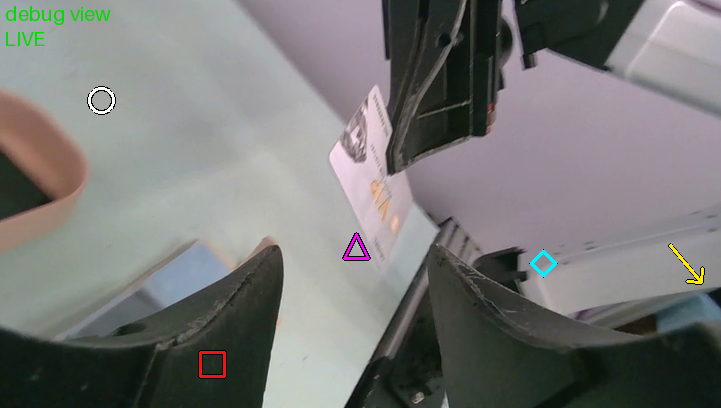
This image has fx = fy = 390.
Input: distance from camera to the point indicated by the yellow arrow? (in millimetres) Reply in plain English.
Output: It's 305 millimetres away.
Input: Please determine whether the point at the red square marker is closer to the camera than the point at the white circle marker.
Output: Yep
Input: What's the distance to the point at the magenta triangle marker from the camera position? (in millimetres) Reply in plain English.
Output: Estimated at 498 millimetres.
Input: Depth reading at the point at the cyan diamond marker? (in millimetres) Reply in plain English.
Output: 367 millimetres or so.
